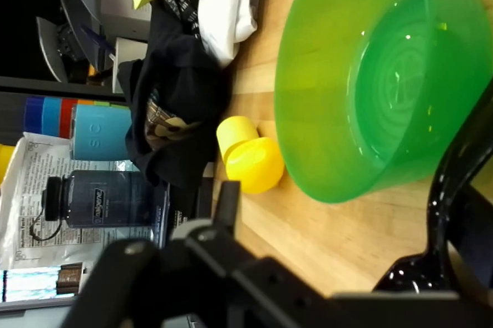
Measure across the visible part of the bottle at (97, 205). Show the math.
True size ≈ 8.4 cm
Endpoints: (97, 170), (97, 227)
Size in pixels = 227 - 170 = 57 px
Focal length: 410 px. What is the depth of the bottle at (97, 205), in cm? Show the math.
Distance from the camera = focal length × true size / size in pixels = 410 × 8.4 / 57 = 60.4 cm
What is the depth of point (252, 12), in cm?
39.4
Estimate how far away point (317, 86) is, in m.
0.237
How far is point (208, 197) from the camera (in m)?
0.520
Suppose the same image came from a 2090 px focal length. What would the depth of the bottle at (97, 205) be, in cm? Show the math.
Distance from the camera = focal length × true size / size in pixels = 2090 × 8.4 / 57 = 308.0 cm
